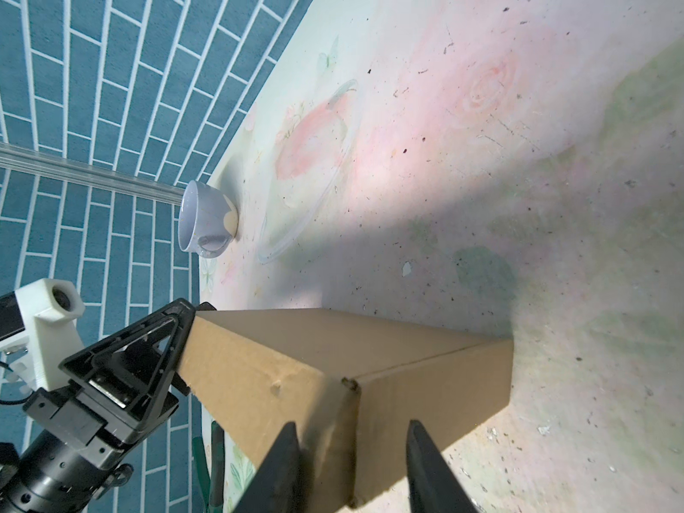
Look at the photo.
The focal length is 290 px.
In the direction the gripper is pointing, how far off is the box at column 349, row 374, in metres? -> ~0.012 m
